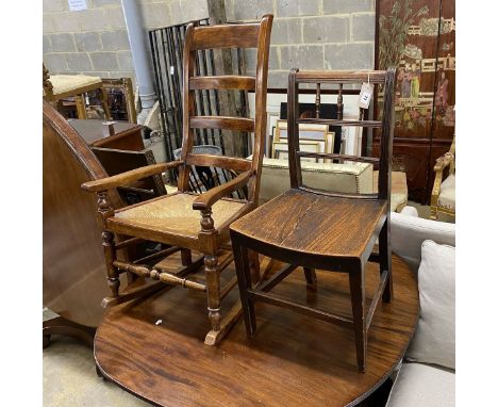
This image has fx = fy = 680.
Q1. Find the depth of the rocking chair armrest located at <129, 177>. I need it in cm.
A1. 274.5 centimetres

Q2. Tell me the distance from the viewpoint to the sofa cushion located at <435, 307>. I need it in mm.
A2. 2479 millimetres

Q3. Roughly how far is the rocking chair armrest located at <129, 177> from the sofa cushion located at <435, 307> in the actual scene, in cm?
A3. 129.7 centimetres

